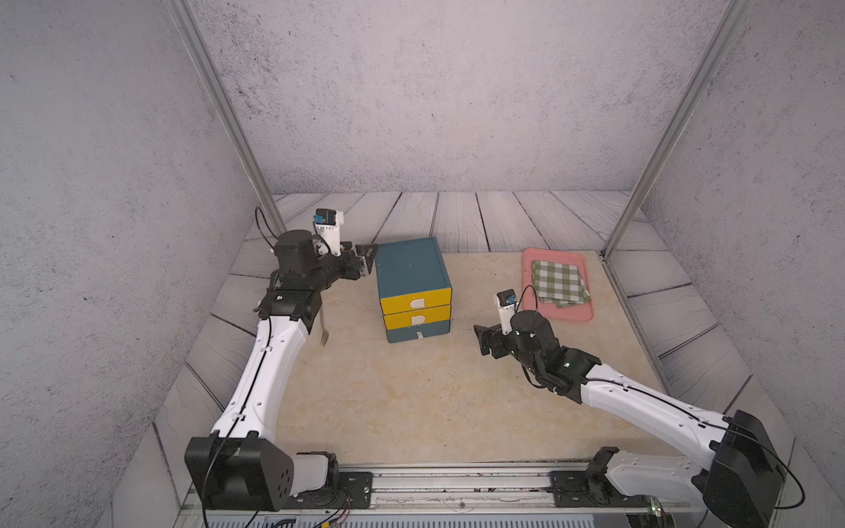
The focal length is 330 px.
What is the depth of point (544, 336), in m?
0.586
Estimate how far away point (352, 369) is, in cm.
94.2
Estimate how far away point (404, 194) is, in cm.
108.9
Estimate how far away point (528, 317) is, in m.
0.614
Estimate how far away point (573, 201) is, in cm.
111.0
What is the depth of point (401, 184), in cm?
106.3
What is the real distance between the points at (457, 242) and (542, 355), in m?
0.712
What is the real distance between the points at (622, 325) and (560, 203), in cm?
43.8
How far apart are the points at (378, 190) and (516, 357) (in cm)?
69.5
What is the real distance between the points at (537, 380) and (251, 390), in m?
0.456
